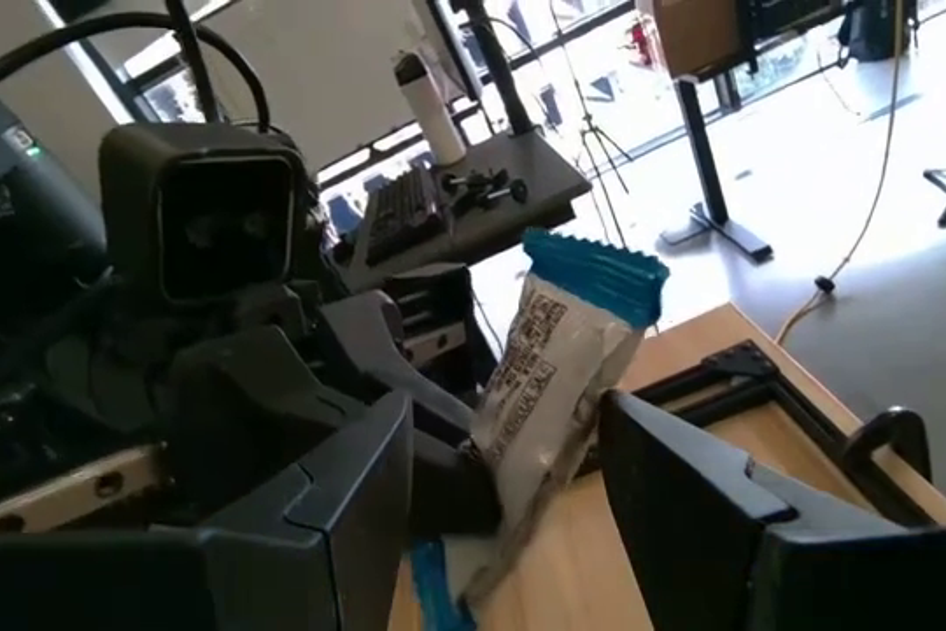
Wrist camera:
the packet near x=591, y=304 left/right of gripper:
Right.
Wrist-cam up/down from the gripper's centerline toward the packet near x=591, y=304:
Up.
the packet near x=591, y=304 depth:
10 centimetres.
